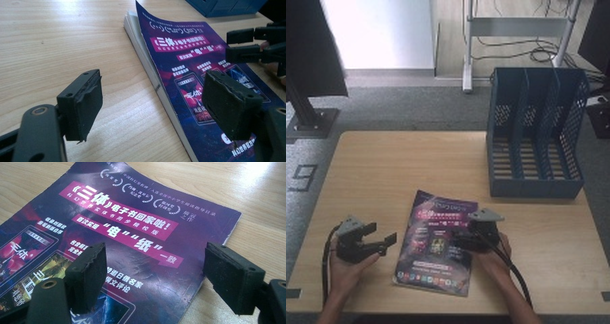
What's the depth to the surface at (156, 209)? 14.5 centimetres
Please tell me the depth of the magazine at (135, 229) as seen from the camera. 13.4 centimetres
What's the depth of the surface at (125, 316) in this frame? 9.4 centimetres
